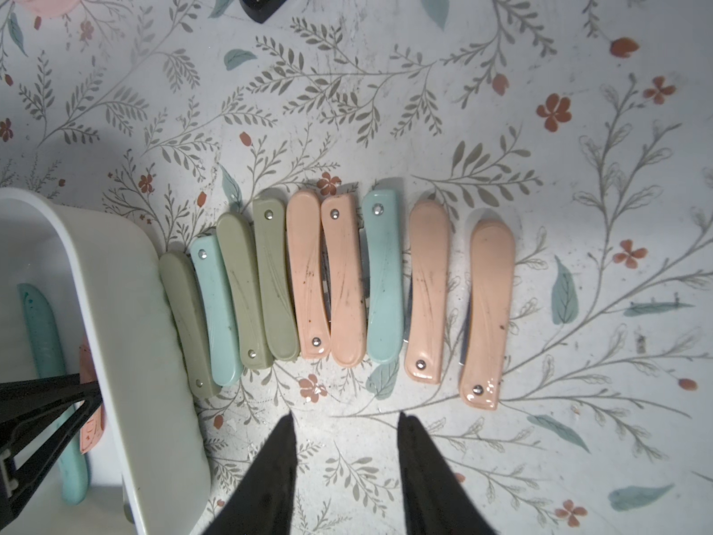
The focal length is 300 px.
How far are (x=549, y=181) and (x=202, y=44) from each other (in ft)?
0.759

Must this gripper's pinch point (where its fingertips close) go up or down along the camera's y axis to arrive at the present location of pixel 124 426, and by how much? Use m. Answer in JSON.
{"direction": "down", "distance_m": 0.030}

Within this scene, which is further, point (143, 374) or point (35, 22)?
point (35, 22)

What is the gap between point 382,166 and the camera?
7.10 inches

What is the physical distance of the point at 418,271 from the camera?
0.563 feet

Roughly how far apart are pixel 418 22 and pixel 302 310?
0.562ft

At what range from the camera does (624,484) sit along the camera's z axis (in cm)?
16.9

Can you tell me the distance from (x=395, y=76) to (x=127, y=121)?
195 mm

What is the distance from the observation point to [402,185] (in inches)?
7.05

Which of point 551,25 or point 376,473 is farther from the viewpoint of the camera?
point 376,473

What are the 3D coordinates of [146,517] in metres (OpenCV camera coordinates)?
(-0.112, 0.124, 0.160)

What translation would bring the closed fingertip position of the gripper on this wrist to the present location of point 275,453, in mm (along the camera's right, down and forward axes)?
(-20, -5, -19)

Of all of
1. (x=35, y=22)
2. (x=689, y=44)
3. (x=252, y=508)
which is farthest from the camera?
(x=35, y=22)

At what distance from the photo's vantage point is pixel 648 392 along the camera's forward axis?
0.163 metres

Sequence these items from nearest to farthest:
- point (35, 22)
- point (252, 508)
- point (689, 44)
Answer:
point (252, 508)
point (689, 44)
point (35, 22)

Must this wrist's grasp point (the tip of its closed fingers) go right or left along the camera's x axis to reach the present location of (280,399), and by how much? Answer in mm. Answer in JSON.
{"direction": "left", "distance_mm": 52}

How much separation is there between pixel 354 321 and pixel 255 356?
7.4cm

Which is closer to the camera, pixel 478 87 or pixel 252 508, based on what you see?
pixel 252 508

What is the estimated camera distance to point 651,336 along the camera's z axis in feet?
0.525

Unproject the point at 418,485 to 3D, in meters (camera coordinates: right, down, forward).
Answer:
(0.015, 0.049, 0.073)

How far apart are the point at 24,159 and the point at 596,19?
40.5 centimetres

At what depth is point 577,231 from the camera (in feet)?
0.531

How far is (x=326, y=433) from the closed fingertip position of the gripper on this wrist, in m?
0.123

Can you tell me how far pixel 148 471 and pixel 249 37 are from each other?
0.250m

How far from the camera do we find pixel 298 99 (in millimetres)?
187

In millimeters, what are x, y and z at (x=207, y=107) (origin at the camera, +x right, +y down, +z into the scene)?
(-101, -101, 201)

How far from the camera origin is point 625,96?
5.99 inches
